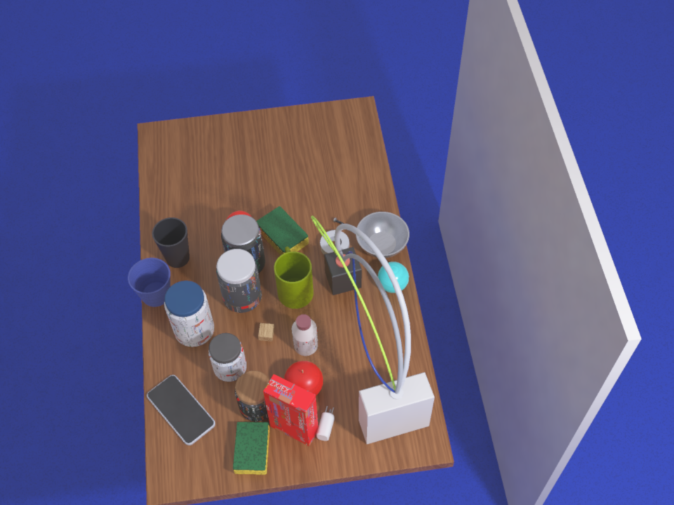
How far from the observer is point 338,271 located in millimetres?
1861

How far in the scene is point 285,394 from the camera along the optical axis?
1608 millimetres

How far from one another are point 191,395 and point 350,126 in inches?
30.90

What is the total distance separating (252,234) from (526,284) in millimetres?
581

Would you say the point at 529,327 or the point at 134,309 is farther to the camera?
the point at 134,309

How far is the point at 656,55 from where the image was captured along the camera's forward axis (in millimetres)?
3144

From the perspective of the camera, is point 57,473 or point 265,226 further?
point 57,473

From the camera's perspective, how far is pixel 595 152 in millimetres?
2912

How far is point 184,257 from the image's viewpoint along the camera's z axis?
6.365ft

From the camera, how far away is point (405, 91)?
3071 millimetres

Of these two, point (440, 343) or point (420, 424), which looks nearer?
point (420, 424)

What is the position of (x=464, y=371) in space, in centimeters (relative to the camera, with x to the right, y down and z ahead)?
(35.9, 33.5, 249.5)

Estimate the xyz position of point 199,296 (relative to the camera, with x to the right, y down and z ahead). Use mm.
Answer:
(-273, 87, 1762)

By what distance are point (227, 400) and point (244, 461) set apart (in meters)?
0.148

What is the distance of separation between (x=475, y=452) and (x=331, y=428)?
76.3 centimetres

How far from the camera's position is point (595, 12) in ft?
10.721

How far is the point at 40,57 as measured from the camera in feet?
10.457
